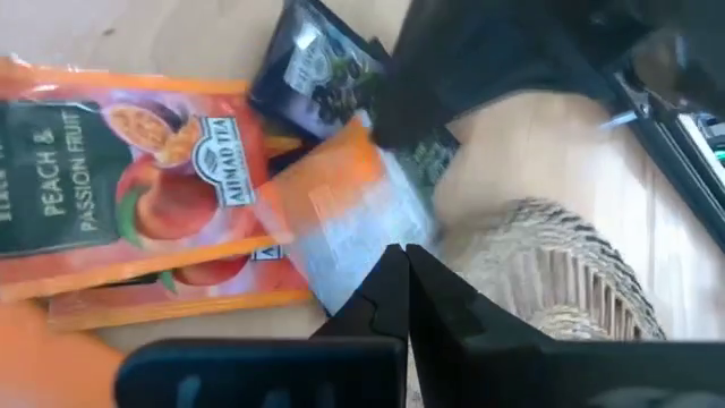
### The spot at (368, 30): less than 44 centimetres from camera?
yep

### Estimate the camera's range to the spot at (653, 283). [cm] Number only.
34.1

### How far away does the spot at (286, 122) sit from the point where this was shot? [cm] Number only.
14.4

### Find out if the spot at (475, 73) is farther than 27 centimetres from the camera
nope

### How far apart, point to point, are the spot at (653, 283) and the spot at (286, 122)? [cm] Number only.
37.7

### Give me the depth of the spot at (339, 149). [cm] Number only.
15.0

